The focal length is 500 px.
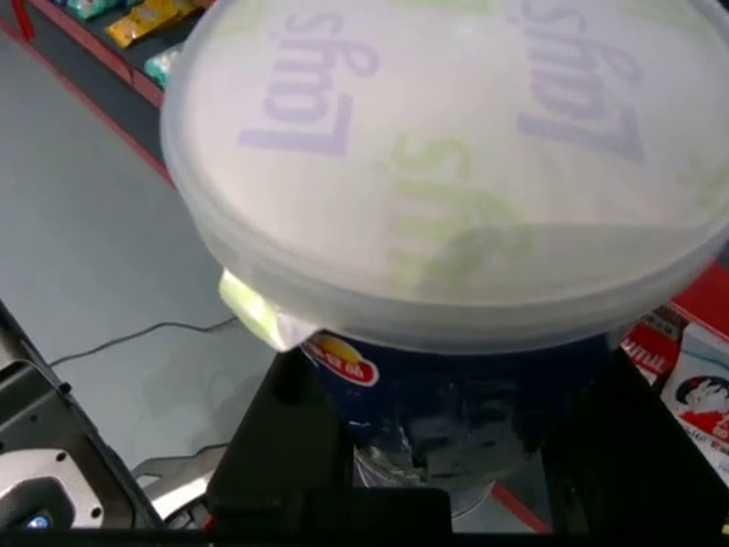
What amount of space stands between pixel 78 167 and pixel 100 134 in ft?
0.438

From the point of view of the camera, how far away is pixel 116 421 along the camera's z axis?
1.277 m

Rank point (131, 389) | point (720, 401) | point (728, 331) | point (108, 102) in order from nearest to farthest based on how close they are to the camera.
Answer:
1. point (728, 331)
2. point (720, 401)
3. point (131, 389)
4. point (108, 102)

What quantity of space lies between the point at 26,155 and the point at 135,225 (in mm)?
489

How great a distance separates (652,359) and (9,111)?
6.605 ft

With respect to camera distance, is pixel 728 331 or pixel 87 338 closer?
pixel 728 331

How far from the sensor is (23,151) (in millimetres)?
1651

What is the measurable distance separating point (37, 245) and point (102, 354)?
1.365 feet

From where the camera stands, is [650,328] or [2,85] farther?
[2,85]

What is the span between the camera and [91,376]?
4.379ft

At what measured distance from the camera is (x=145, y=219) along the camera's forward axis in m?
1.498

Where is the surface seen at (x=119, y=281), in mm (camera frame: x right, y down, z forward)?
(-677, 23, 1430)

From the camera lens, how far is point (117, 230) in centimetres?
149.4

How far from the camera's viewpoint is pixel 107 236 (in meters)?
1.491

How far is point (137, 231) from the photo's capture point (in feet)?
4.871

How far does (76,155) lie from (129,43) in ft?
2.050

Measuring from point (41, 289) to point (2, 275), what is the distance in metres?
0.130

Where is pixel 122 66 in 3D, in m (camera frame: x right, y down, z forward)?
(-0.547, -0.471, 1.166)

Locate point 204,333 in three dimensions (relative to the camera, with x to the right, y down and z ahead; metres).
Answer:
(-0.419, 0.158, 1.344)

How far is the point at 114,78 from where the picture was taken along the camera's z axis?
1.492m

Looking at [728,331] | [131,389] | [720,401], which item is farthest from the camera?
[131,389]

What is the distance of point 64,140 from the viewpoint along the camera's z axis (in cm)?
165.1

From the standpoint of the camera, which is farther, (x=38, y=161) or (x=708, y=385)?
(x=38, y=161)
